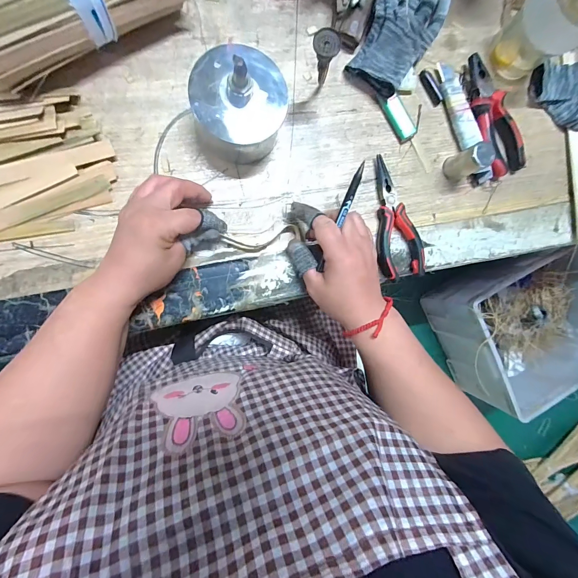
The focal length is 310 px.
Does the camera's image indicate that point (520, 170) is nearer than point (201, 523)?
No

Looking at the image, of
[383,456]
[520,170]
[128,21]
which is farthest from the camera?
[520,170]

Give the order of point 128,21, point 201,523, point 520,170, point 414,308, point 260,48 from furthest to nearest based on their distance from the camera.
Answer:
point 414,308
point 520,170
point 260,48
point 128,21
point 201,523

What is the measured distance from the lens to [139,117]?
35.6 centimetres

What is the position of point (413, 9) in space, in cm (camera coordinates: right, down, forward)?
(15.4, -34.5, 38.8)

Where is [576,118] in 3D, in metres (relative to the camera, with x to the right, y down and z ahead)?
(0.389, -0.230, 0.424)

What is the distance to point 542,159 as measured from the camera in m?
0.435

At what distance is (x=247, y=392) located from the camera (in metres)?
0.239

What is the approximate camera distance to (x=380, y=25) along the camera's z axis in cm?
36.8

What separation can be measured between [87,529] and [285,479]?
104 mm

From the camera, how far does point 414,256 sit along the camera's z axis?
1.342ft

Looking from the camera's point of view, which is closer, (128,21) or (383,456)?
(383,456)

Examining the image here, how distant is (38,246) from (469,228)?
0.526 meters

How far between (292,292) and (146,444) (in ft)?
0.767

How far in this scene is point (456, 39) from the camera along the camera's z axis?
0.416m

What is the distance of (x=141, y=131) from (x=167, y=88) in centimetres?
5.8

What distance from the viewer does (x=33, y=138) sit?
31.8 centimetres

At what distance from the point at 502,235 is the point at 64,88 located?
56.1 centimetres

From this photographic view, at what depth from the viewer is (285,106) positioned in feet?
1.077

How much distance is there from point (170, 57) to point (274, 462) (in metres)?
0.424

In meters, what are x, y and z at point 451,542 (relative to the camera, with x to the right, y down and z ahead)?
(0.089, 0.139, 0.173)

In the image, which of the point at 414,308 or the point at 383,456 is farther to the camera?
the point at 414,308

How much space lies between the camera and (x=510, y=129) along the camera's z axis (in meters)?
0.412
